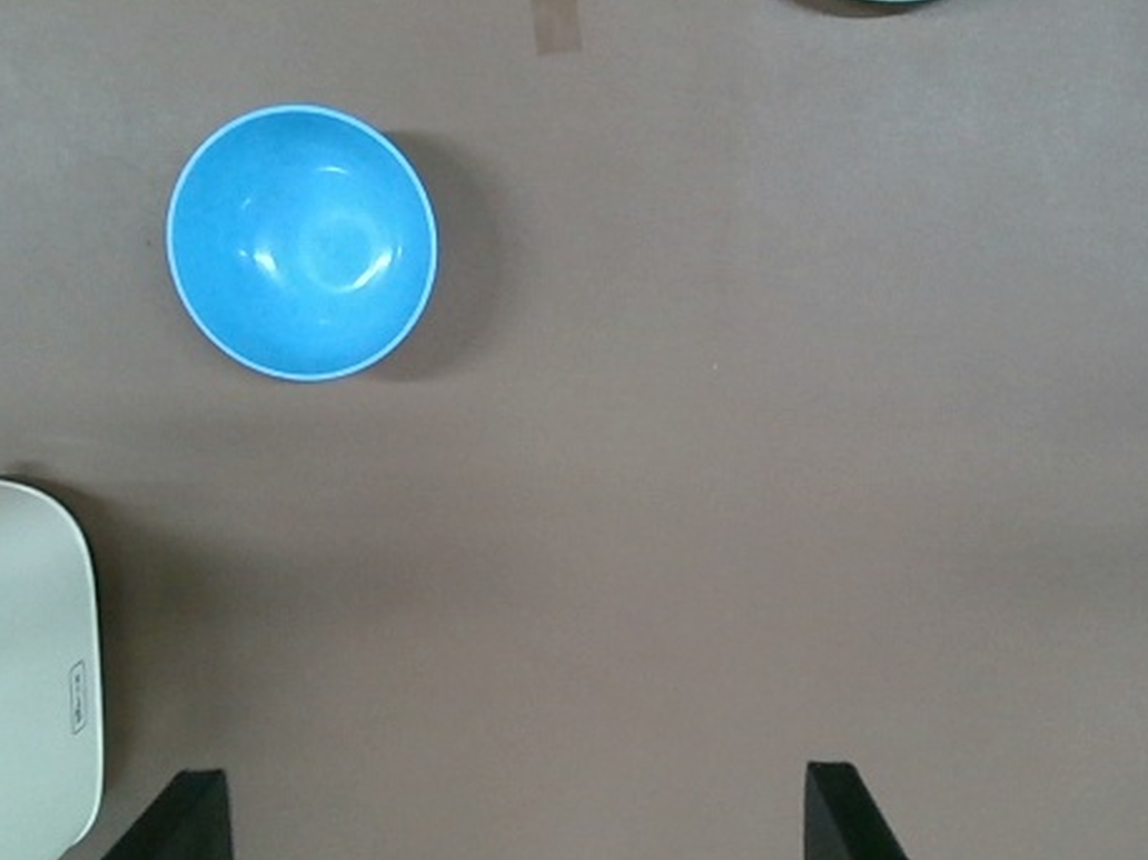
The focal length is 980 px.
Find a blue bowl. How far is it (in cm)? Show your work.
Pixel: (302, 241)
Edge pixels: (303, 106), (303, 379)
Size in the image = 379 - 106 = 273 px
Physical size ≈ 13.7 cm
Depth = focal length * physical size / size in the image = 980 * 13.7 / 273 = 49.2 cm
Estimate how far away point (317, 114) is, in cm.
47.6
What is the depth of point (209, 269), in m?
0.50
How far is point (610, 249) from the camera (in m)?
0.53
